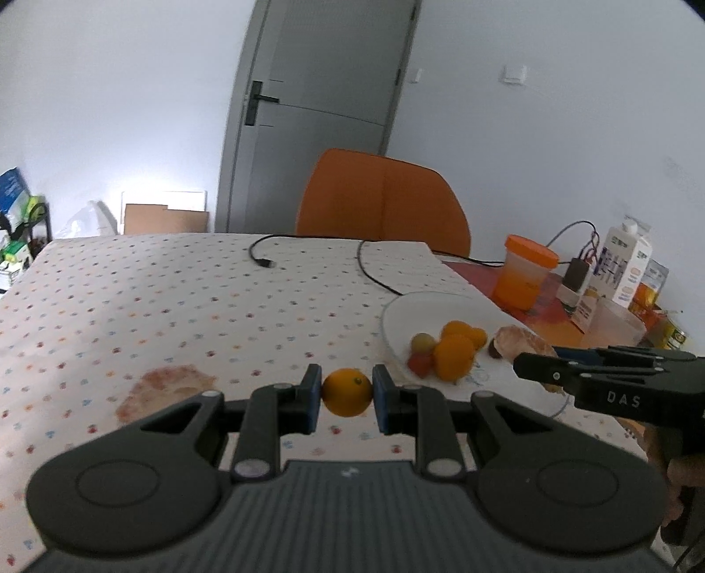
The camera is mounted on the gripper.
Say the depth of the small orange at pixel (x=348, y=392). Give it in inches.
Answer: 5.3 in
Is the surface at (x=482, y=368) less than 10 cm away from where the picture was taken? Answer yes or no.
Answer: no
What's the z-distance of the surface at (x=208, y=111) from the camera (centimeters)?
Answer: 131.2 cm
